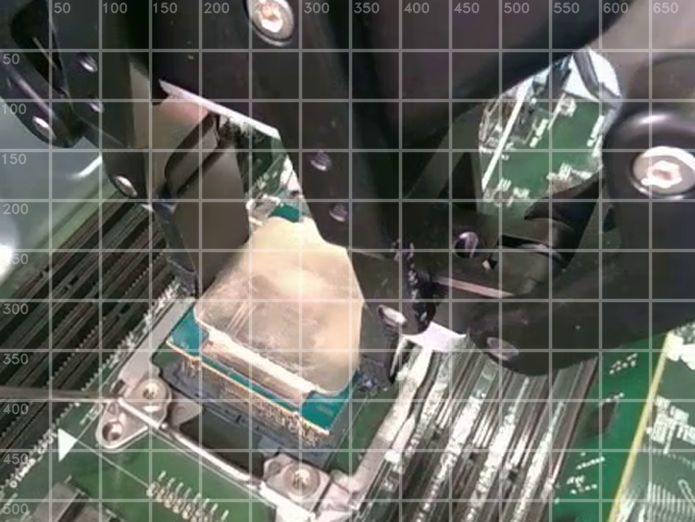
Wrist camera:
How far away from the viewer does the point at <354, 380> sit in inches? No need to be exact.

5

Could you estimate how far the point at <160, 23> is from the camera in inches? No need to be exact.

3

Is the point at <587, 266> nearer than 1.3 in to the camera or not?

No

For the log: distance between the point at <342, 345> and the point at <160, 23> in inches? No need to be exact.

3

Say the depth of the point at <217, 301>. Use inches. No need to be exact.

6

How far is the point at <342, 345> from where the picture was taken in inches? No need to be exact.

6

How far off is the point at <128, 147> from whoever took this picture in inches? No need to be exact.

4

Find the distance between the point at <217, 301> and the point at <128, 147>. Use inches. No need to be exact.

2

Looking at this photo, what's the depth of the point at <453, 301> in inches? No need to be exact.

4

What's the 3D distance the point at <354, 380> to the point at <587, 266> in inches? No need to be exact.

3

